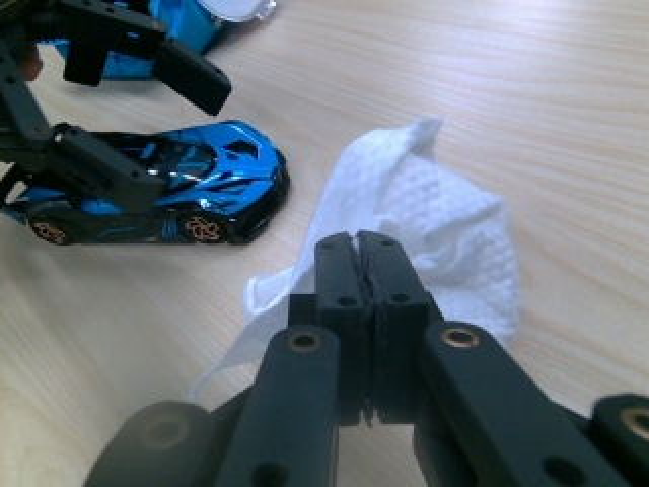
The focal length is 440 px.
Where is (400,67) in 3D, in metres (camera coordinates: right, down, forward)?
(0.048, -0.111, 0.279)

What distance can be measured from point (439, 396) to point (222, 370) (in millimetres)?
119

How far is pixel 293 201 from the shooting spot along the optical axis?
0.220 metres

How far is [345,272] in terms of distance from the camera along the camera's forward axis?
91 mm

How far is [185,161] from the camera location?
0.711 feet

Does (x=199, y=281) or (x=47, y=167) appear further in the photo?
(x=199, y=281)

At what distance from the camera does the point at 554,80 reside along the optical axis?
0.240m

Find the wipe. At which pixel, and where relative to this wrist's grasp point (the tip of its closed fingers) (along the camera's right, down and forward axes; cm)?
[433,218], offset (3.1, -1.5, 4.2)

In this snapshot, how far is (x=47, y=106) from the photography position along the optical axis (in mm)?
355

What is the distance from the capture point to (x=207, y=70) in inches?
8.84

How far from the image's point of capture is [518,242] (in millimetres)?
178

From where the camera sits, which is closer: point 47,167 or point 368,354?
point 368,354

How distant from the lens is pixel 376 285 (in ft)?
0.279

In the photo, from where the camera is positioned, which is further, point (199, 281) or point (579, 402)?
point (199, 281)

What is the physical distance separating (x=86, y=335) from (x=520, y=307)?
0.590ft

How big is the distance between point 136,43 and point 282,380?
0.210 meters

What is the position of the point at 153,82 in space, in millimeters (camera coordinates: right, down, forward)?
(-134, -126, 341)

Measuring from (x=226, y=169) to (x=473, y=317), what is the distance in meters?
0.132
